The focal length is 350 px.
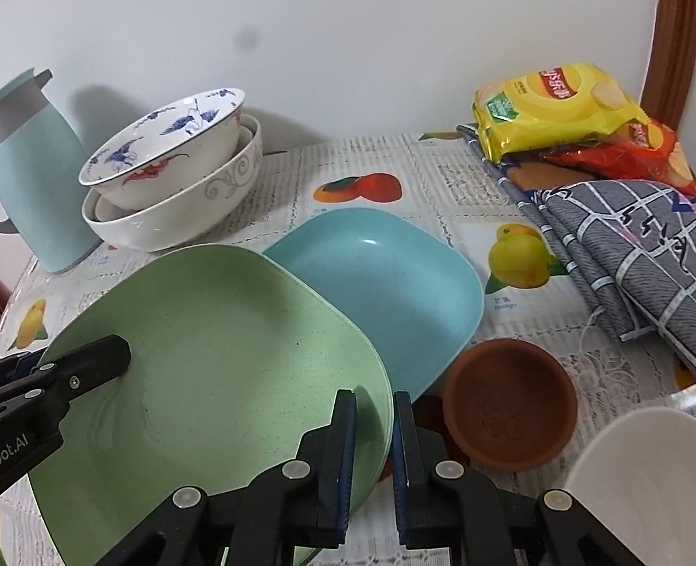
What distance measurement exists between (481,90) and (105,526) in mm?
476

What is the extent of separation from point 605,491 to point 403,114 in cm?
43.0

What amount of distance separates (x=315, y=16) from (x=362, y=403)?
0.39 m

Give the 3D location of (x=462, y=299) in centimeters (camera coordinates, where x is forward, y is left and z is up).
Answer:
(20.6, -6.9, -1.0)

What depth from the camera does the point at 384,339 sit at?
0.687 feet

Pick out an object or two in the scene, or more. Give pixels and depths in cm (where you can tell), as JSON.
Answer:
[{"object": "cream bowl", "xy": [652, 489], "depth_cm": 10.6}, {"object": "green square plate", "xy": [217, 369], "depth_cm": 14.8}, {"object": "blue plate", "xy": [383, 277], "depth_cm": 23.9}, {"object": "grey checked cloth", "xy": [668, 259], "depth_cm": 19.5}, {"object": "light blue jug", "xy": [33, 173]}, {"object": "brown saucer", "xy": [508, 403], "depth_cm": 16.3}]

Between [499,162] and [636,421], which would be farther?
[499,162]

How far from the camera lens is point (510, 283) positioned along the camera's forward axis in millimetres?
236

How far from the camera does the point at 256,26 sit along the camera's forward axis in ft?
1.02

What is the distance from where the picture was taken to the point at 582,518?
4.9cm

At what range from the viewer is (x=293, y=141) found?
419 millimetres

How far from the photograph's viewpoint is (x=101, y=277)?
30.1cm

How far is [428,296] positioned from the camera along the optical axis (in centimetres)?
22.4

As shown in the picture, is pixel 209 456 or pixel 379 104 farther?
pixel 379 104

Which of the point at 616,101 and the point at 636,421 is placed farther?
the point at 616,101

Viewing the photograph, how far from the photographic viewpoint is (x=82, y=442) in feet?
0.38

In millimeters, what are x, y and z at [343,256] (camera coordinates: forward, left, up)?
(253, 4, 19)

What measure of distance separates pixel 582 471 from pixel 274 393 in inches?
5.12
